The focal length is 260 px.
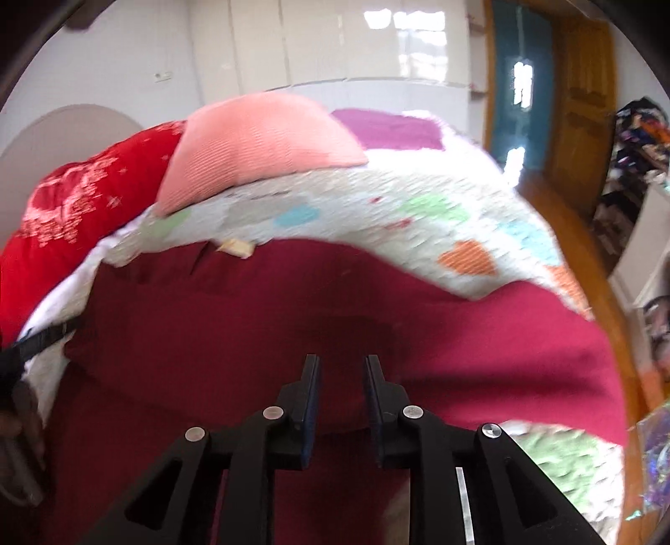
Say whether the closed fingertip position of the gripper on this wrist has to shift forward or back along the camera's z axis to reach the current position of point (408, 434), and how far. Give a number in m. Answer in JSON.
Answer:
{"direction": "back", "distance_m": 0.058}

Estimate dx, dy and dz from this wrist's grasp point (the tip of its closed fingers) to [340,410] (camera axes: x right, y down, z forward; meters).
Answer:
(0.001, 0.029, 0.011)

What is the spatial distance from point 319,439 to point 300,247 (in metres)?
0.188

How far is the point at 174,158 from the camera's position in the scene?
39.4 cm

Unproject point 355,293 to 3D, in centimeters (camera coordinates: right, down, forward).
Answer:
(1.5, -0.4, 20.9)

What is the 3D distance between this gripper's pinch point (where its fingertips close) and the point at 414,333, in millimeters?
64

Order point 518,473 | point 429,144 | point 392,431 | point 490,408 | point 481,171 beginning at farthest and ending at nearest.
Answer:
point 429,144 → point 481,171 → point 490,408 → point 392,431 → point 518,473

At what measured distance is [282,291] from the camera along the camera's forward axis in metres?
0.225

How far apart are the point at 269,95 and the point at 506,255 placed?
0.551 metres

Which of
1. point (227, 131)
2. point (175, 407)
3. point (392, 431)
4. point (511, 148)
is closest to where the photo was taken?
point (392, 431)

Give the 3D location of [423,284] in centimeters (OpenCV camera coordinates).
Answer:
(7.4, -1.1, 21.1)

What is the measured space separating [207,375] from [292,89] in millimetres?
2069

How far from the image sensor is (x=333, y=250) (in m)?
0.249

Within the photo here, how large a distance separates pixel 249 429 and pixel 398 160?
0.535 m

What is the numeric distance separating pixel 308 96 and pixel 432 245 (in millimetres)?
1900

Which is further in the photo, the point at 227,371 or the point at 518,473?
the point at 227,371

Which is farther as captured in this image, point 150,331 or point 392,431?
point 150,331

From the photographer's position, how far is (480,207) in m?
0.305

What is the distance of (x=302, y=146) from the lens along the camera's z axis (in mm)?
404

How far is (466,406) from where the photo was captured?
125 millimetres

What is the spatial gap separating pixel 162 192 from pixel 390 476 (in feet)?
1.795

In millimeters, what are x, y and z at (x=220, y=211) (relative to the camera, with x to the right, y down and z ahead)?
(-186, -139, 371)

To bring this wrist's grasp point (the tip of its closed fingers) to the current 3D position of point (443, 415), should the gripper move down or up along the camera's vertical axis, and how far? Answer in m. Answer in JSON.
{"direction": "down", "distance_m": 0.029}

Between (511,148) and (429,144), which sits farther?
(511,148)

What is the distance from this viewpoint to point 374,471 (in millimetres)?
116

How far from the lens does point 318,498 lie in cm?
10.8

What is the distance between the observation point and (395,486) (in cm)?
11.1
